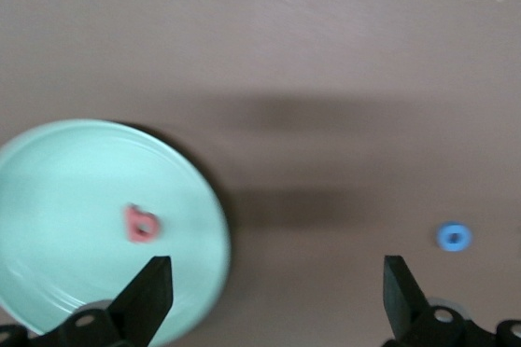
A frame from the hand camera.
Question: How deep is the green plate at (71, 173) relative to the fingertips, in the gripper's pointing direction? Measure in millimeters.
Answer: ~128 millimeters

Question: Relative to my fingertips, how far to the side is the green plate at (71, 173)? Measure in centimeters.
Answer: 18 centimeters to the left

